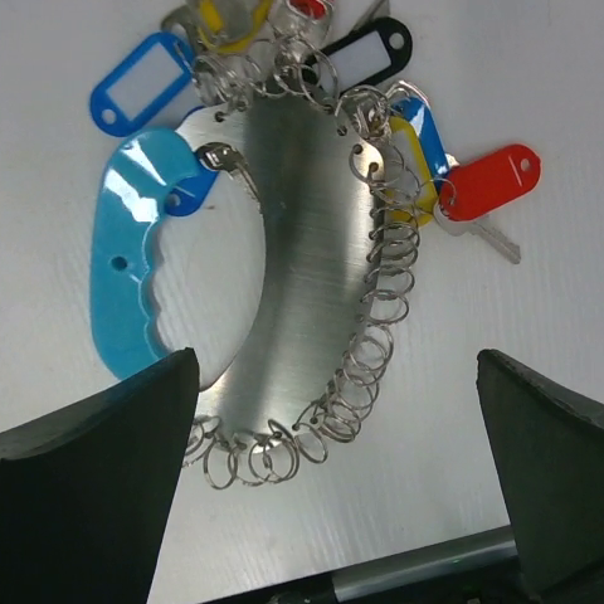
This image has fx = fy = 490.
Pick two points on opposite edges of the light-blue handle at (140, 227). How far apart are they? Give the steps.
True size ~ 11.2 cm
Opposite edges: (114, 374), (158, 129)
Size in pixels = sqrt((158 - 114)**2 + (374 - 129)**2) = 249 px
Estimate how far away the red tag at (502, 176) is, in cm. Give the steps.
True size ~ 5.0 cm
Opposite edges: (439, 205), (538, 160)
Size in pixels = sqrt((538 - 439)**2 + (205 - 160)**2) = 109 px
Distance from the camera = focal length * true size / size in pixels = 490 * 5.0 / 109 = 22.5 cm
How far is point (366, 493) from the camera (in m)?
0.26
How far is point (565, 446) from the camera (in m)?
0.09
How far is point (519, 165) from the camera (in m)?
0.21
